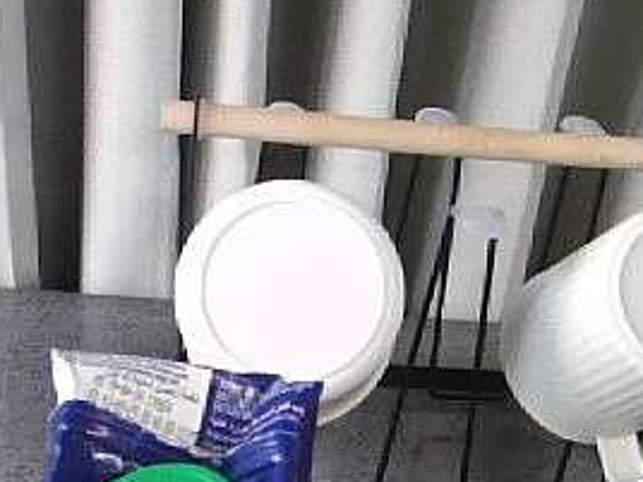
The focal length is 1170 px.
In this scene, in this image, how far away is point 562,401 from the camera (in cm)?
48.4

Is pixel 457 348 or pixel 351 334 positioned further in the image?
pixel 457 348

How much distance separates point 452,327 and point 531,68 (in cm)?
14.9

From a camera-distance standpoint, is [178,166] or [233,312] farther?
[178,166]

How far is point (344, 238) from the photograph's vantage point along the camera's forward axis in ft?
1.43

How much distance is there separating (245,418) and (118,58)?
0.38 metres

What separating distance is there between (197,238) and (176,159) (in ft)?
0.68

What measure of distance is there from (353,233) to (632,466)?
0.16 meters

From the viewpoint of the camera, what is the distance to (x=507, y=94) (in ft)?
2.03

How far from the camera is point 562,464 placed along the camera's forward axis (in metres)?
0.54

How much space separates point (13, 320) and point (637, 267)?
355 millimetres

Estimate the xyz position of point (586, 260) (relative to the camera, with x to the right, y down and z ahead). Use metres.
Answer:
(0.102, 0.008, 0.458)

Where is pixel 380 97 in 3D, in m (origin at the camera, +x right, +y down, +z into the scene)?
(0.030, -0.074, 0.608)

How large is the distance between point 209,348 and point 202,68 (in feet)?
0.77

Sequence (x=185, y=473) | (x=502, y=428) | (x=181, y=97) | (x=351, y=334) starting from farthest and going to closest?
(x=181, y=97) → (x=502, y=428) → (x=351, y=334) → (x=185, y=473)

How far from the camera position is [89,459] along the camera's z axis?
25.0 centimetres

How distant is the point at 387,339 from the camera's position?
0.43 metres

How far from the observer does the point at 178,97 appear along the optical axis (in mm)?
629

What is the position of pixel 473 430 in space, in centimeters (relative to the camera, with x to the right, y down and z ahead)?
(7.5, 9.3, 57.5)

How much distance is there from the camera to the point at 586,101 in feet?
2.16

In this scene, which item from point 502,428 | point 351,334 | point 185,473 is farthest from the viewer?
point 502,428

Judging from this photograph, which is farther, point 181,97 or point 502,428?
point 181,97

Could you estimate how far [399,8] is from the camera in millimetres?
588
